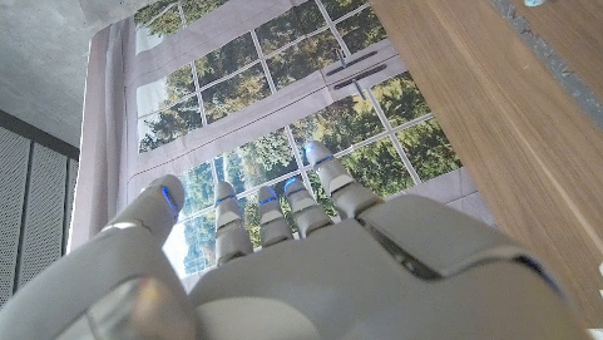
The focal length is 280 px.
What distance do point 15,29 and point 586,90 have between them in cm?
151.1

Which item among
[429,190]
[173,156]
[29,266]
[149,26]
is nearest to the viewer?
[429,190]

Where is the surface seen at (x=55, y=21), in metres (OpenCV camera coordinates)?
(-0.916, -0.507, 0.944)

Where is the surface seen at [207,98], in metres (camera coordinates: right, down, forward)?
(-0.260, -0.179, 0.742)

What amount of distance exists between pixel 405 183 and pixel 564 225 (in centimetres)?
22.5

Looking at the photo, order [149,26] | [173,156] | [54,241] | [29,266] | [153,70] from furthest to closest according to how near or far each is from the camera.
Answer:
[54,241], [29,266], [149,26], [153,70], [173,156]

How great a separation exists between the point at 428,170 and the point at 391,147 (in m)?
0.078

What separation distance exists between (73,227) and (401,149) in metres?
0.784

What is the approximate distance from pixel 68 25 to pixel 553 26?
4.467 ft

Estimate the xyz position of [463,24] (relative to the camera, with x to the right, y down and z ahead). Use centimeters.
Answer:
(22.8, -19.2, 43.7)

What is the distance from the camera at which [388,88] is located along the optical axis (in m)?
0.653

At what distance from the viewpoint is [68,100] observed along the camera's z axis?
3.987 feet

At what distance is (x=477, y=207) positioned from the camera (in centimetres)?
54.1

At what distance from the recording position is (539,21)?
0.325 metres

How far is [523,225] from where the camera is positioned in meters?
0.459

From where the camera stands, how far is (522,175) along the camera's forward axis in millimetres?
427

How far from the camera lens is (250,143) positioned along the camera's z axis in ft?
2.168

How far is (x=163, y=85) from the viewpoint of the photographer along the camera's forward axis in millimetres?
796

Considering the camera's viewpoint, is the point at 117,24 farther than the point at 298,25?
Yes

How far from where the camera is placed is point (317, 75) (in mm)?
698

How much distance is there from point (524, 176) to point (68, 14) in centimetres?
137.7

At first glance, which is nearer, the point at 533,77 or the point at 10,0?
the point at 533,77

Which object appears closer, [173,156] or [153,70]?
[173,156]
